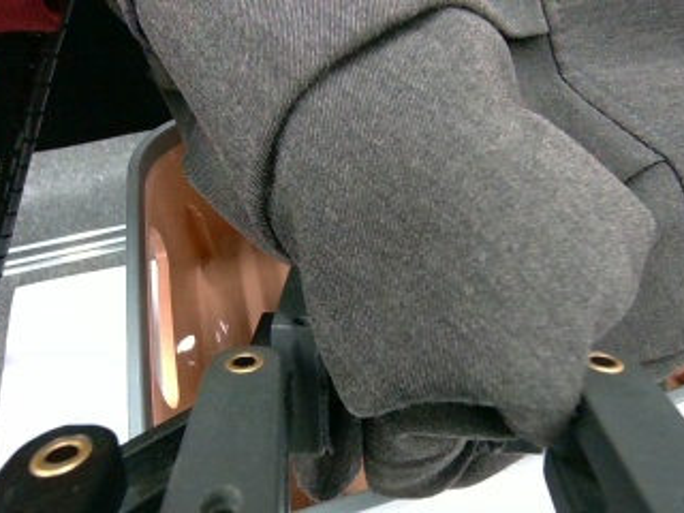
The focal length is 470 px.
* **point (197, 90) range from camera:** 0.101 m
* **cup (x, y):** no cup in this image
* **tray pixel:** (212, 278)
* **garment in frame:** yes
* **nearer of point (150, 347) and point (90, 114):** point (150, 347)
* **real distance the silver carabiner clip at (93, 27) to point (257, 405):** silver carabiner clip not visible
